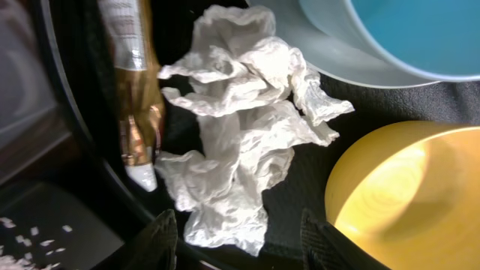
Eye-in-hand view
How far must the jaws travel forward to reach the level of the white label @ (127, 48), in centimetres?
4.5 cm
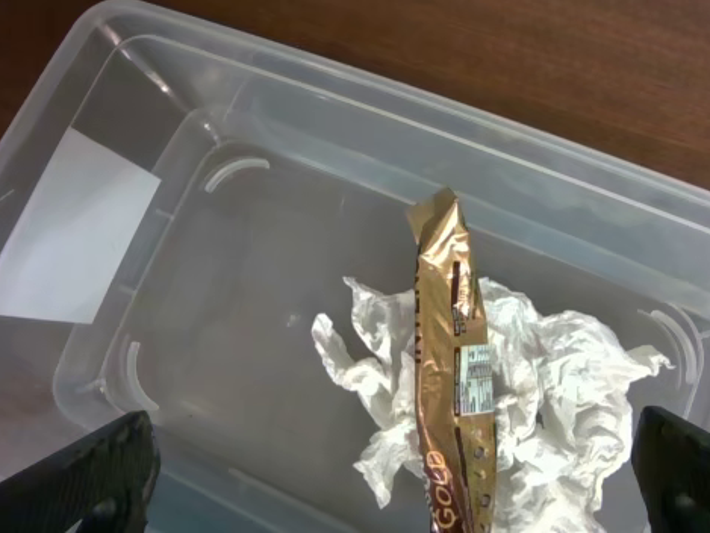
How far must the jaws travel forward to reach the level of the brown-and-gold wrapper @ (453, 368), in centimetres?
9.8 cm
